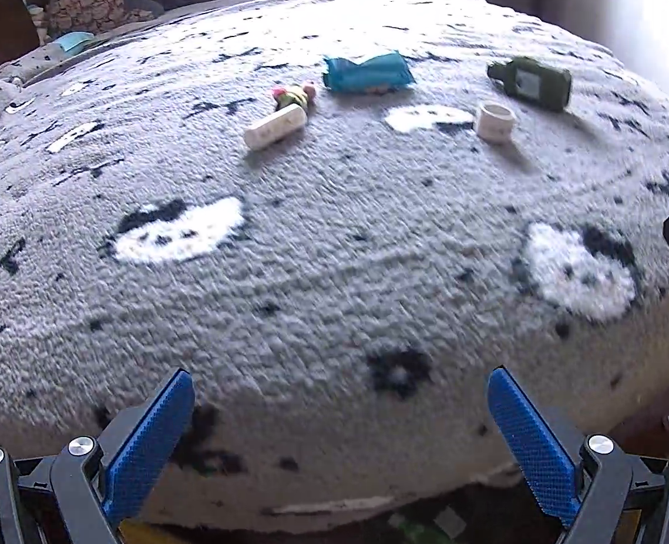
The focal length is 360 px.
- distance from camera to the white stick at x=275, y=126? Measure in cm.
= 26.8
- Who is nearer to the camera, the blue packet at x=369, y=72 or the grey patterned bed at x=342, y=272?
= grey patterned bed
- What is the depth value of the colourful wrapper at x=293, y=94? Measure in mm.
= 290
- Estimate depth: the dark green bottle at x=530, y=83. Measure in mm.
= 327
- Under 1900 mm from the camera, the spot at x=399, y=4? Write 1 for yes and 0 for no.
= 1
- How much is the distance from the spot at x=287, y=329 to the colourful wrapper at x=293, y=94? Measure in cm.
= 21.8
